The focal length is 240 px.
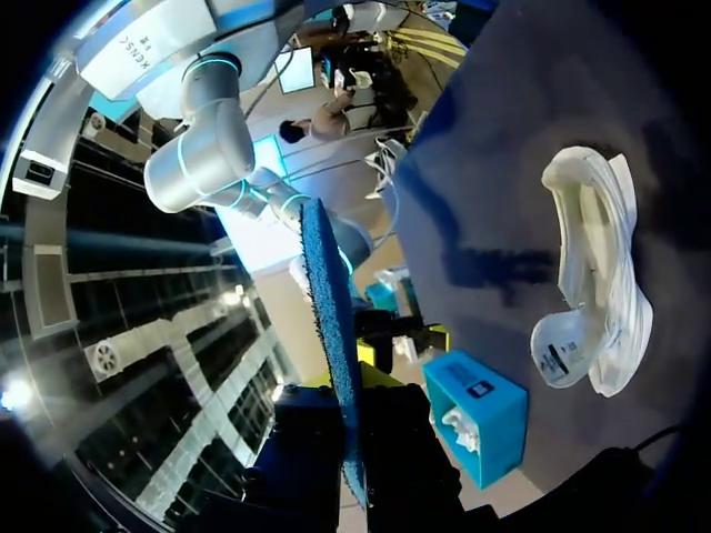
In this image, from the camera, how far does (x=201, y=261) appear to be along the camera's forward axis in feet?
16.835

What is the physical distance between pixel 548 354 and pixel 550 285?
193 mm

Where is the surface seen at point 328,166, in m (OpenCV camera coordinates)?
(-0.228, -0.951, 1.952)

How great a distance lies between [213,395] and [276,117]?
5196 millimetres

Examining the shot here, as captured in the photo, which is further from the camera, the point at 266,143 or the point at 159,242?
the point at 159,242

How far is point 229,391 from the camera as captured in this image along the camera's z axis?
14.597 feet

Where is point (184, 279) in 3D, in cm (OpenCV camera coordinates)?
(-386.7, 16.6, 438.4)

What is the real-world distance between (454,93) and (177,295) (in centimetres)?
546.6

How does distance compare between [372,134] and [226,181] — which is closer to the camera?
[226,181]

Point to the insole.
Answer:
(334, 355)

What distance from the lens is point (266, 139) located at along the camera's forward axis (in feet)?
4.737

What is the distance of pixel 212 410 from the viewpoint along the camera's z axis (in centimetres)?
365.2

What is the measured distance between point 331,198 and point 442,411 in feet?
6.212

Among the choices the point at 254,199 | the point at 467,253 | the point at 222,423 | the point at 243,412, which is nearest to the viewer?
the point at 467,253

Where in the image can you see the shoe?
(594, 268)

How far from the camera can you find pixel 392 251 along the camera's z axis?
2.309 metres

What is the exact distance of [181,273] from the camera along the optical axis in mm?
4319

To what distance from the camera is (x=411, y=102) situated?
156.1 centimetres

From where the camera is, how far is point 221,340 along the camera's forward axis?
16.271 ft
